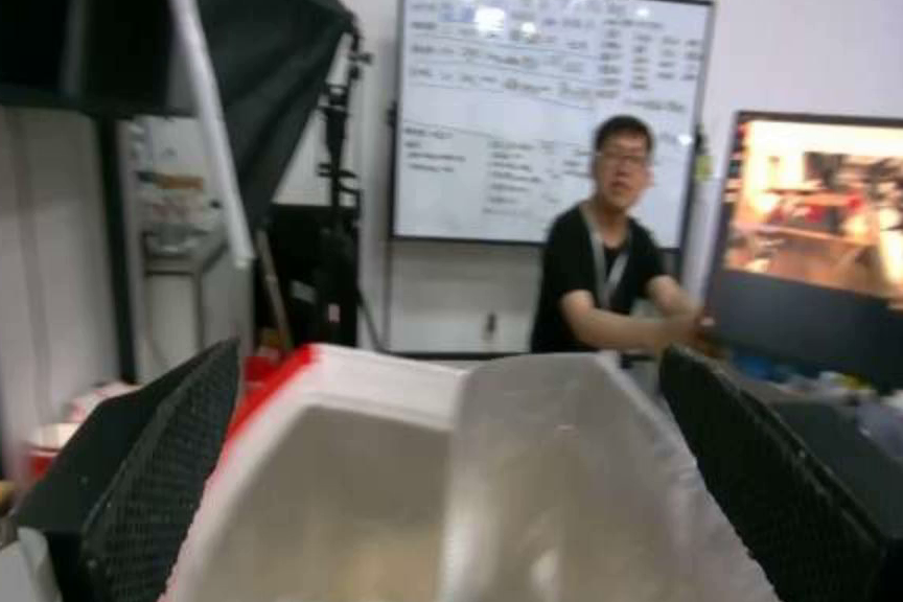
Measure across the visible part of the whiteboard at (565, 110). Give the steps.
Actual size ≈ 141.0 cm
Edge pixels: (399, 101), (696, 118)
Size in the image = √((696 - 399)² + (118 - 101)²) = 297 px
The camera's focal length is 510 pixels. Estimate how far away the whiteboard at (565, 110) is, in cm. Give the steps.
Depth = focal length × actual size / size in the image = 510 × 141.0 / 297 = 242.1 cm
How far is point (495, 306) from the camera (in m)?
2.727
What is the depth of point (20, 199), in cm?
82.9
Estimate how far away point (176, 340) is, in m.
1.599
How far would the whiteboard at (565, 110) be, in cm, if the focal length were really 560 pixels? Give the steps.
Depth = focal length × actual size / size in the image = 560 × 141.0 / 297 = 265.9 cm
